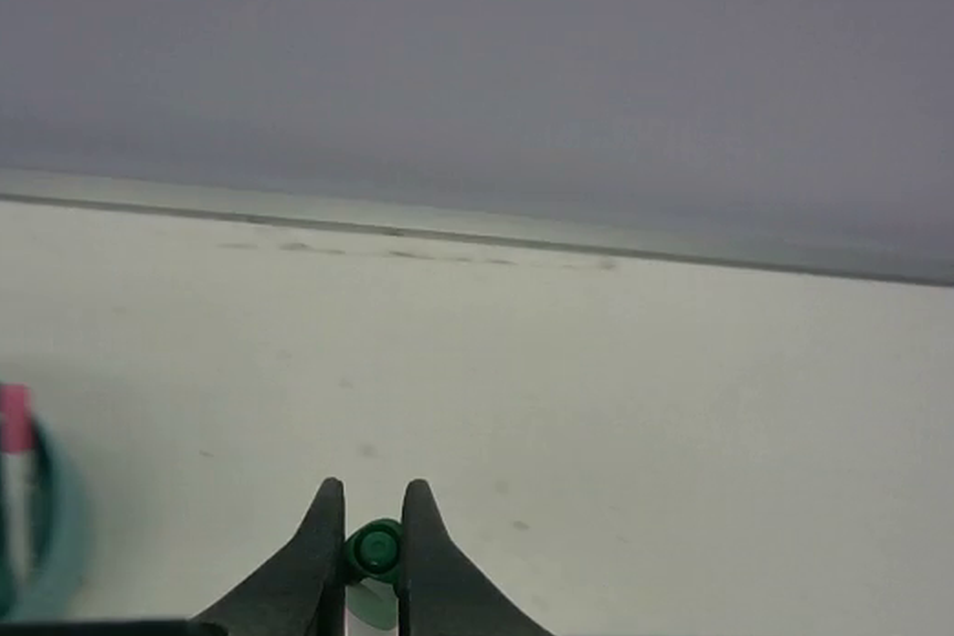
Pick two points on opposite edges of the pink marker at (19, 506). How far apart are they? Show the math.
Physical size ≈ 9.3 cm
Opposite edges: (13, 384), (24, 586)
Apparent size = sqrt((24 - 13)^2 + (586 - 384)^2) = 202 px
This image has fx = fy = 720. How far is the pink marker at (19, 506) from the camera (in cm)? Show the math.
Distance = focal length * physical size / apparent size = 720 * 9.3 / 202 = 33.1 cm
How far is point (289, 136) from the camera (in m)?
0.465
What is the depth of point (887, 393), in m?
0.535
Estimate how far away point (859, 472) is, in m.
0.507
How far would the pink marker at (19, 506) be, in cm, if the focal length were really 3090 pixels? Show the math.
Distance = focal length * physical size / apparent size = 3090 * 9.3 / 202 = 142.3 cm
